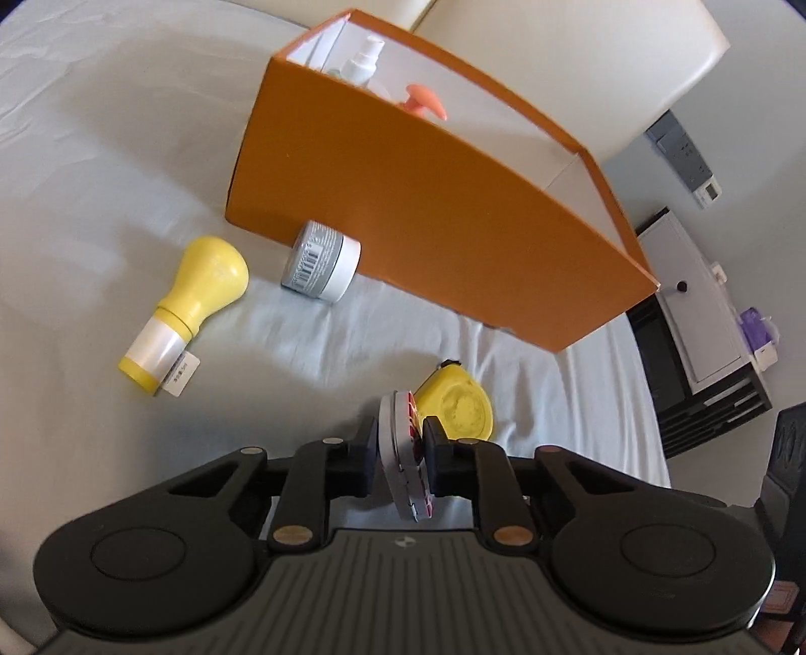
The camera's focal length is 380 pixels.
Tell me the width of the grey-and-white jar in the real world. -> 0.037 metres.
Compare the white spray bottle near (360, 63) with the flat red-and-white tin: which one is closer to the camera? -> The flat red-and-white tin.
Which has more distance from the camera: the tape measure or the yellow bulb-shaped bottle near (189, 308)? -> The tape measure.
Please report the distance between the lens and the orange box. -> 0.212 metres.
